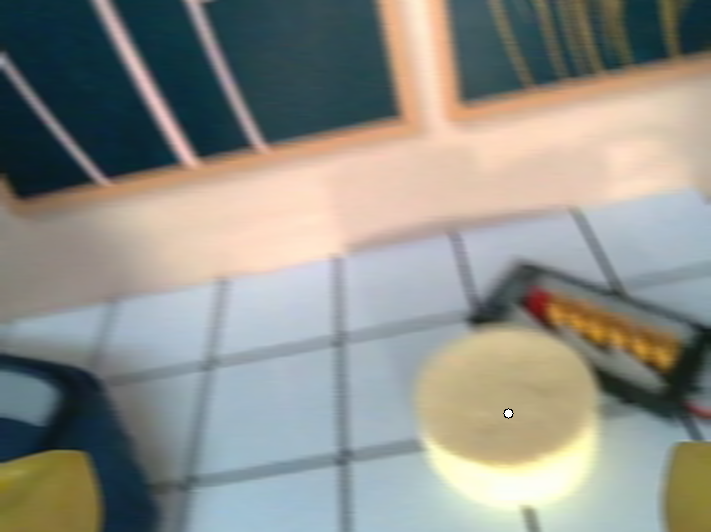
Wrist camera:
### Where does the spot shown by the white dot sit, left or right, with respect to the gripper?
right

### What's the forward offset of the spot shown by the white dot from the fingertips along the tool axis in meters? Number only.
0.215

